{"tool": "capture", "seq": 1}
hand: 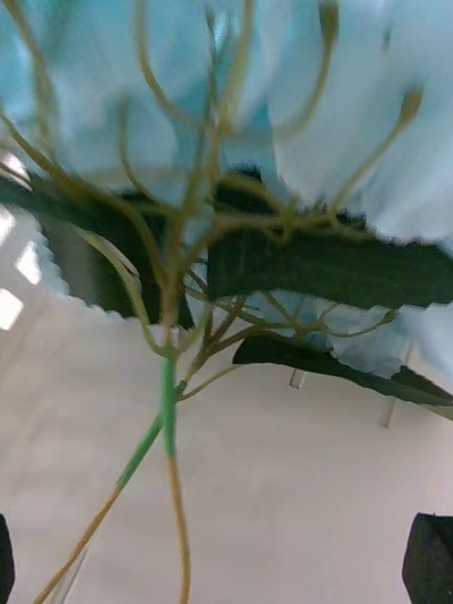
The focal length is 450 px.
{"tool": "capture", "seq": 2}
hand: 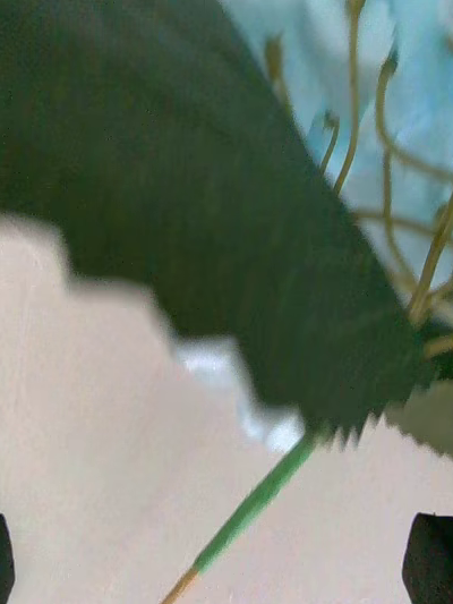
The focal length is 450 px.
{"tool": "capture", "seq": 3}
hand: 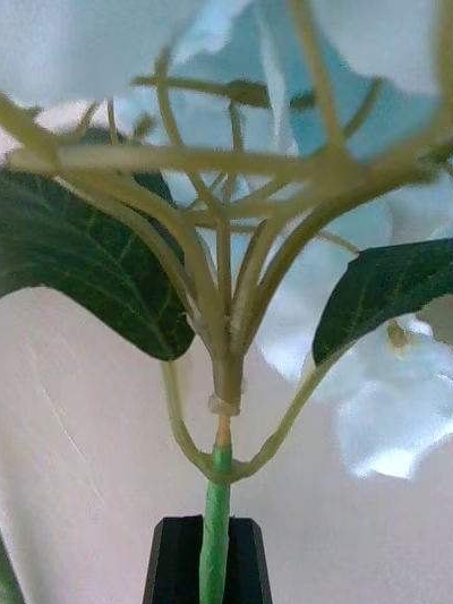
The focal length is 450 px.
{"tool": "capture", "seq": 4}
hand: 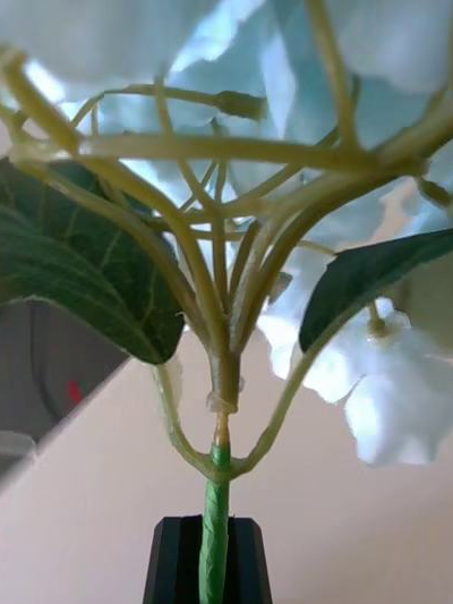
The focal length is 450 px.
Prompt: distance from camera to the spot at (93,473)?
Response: Approximately 0.429 m

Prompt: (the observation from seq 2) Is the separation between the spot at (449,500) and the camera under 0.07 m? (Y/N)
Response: N

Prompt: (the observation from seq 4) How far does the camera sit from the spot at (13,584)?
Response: Approximately 0.398 m

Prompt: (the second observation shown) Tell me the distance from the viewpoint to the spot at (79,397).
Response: Approximately 0.131 m

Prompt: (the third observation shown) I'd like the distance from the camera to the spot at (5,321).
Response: Approximately 0.121 m

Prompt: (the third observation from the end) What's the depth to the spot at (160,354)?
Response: Approximately 0.135 m

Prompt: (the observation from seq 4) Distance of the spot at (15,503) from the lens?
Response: Approximately 0.433 m

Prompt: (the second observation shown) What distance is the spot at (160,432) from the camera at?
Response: Approximately 0.135 m

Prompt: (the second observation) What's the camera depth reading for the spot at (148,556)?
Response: Approximately 0.133 m

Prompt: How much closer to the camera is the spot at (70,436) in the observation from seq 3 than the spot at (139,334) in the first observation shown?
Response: 0.113 m

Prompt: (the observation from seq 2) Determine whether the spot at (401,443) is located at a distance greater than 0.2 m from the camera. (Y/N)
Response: N

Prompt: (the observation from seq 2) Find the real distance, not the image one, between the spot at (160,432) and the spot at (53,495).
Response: Approximately 0.036 m

